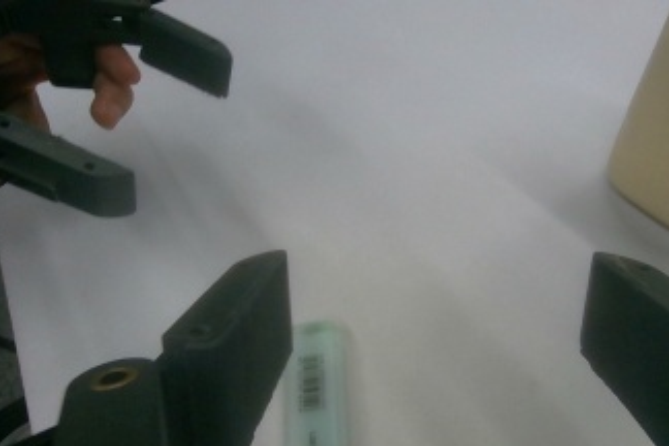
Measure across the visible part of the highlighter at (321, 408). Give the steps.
Actual size ≈ 2.3 cm
Edge pixels: (288, 408), (347, 408)
Size in the image = 347 - 288 = 59 px
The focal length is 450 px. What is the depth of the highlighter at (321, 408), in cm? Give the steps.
Depth = focal length * actual size / size in the image = 450 * 2.3 / 59 = 17.5 cm
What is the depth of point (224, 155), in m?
0.278
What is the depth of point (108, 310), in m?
0.222
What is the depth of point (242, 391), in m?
0.073
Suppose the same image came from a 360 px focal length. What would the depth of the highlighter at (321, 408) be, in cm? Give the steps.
Depth = focal length * actual size / size in the image = 360 * 2.3 / 59 = 14.0 cm
